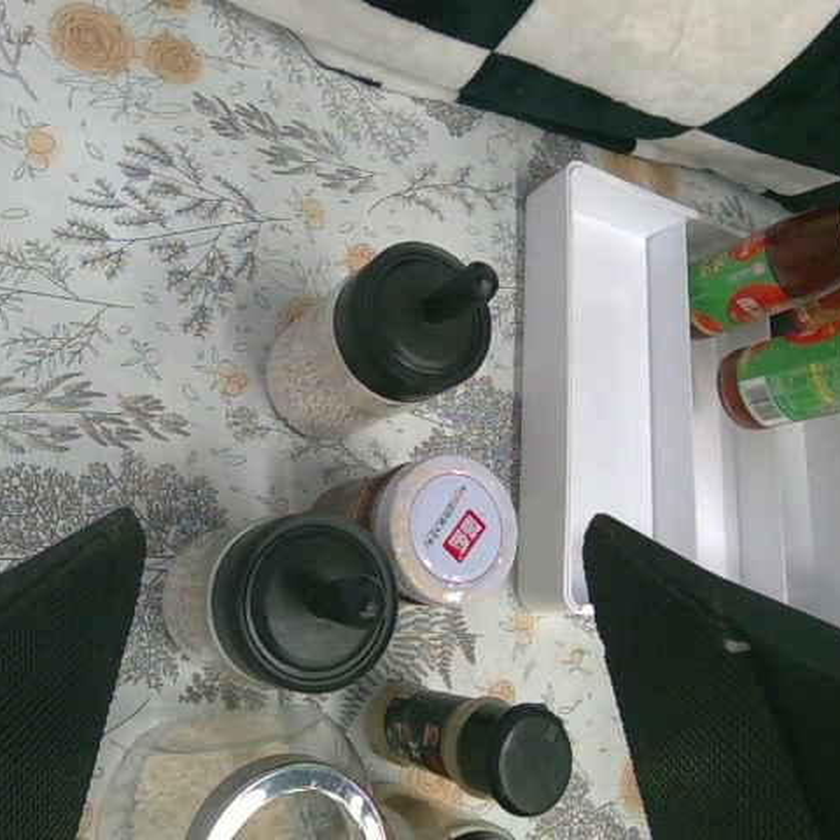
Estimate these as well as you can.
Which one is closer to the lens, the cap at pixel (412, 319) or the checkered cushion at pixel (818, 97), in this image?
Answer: the cap
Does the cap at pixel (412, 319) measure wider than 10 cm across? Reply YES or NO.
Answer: NO
